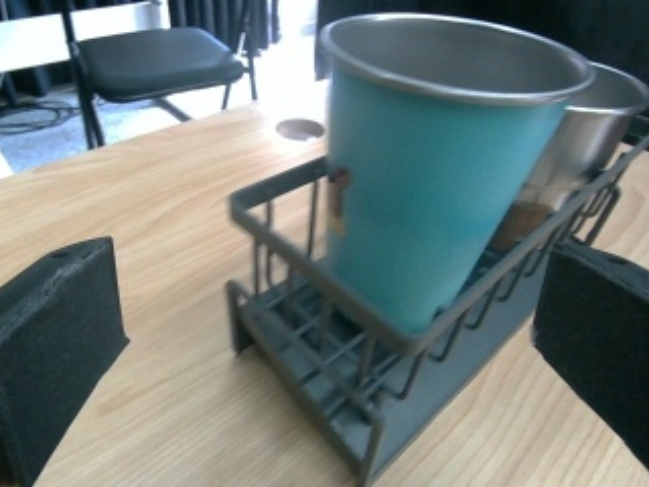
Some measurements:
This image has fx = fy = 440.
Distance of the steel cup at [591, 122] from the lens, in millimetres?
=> about 200 mm
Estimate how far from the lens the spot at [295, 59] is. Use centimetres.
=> about 226.3 cm
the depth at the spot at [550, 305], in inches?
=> about 3.6 in
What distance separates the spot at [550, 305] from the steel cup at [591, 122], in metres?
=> about 0.145 m
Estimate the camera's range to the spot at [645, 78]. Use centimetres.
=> about 111.6 cm
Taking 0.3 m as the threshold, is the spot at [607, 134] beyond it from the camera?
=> no
